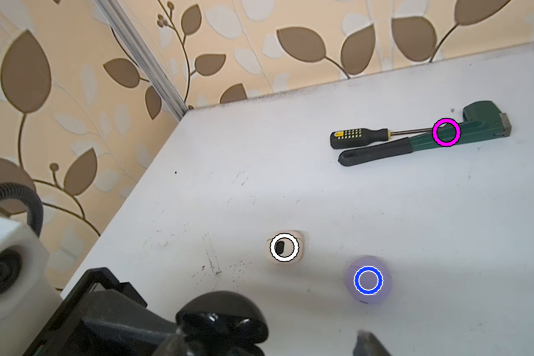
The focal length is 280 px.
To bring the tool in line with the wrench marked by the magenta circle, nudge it right.
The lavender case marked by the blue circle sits 0.251 m from the gripper's fingertips.
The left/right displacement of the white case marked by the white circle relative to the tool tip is 0.024 m to the right.
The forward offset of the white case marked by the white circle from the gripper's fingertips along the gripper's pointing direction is 0.244 m.
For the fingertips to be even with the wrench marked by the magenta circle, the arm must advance 0.326 m.
